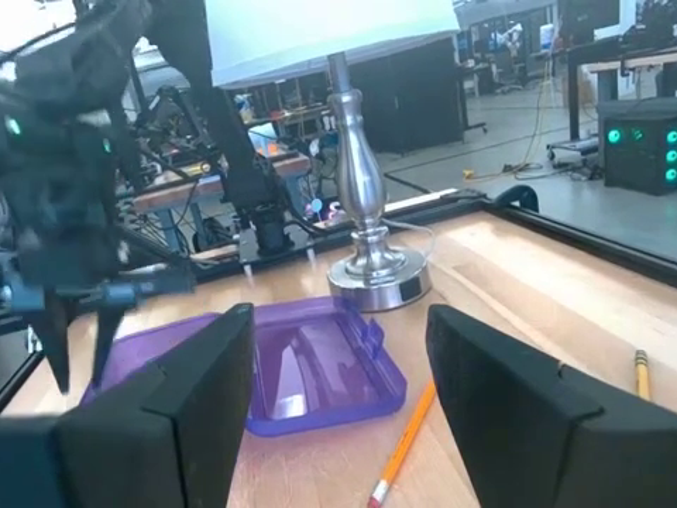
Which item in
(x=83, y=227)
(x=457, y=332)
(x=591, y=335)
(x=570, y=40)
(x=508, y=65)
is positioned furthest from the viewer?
(x=508, y=65)

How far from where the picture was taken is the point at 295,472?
330mm

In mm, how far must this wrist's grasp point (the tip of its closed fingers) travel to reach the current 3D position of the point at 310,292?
518

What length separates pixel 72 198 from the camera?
12.39 inches

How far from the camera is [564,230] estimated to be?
0.620 m

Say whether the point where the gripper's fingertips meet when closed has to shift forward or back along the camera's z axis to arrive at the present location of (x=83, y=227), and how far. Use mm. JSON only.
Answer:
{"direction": "forward", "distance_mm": 199}

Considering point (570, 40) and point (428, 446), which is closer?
point (428, 446)

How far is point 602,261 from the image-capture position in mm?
542

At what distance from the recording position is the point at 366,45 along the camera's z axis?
0.436 metres

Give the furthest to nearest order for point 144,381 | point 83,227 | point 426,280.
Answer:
point 426,280
point 83,227
point 144,381

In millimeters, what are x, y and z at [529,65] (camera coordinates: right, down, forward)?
(1858, -1842, 4588)

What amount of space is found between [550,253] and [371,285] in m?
0.235

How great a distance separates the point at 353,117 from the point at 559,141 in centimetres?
425.7

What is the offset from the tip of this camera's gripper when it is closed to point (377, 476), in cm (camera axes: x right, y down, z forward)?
(2.4, 13.4, 20.6)

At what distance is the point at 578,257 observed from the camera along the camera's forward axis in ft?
1.842

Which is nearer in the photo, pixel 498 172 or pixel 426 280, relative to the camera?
pixel 426 280

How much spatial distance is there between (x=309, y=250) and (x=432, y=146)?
14.872ft

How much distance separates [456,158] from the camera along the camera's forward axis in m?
4.446

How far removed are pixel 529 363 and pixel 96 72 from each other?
37.3 cm

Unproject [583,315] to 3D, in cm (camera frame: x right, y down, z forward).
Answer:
(23.1, 5.8, 45.0)

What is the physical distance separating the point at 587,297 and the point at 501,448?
17.99 inches

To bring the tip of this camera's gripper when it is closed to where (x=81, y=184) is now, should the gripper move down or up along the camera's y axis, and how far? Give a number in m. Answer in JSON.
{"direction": "up", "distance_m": 0.070}

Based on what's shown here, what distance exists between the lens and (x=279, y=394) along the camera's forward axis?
42.0 centimetres

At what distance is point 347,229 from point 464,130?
447.2cm

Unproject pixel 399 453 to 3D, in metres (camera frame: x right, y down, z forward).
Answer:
(0.043, 0.141, 0.328)

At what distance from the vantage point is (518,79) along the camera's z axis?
15.326ft

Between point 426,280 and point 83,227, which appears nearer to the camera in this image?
point 83,227
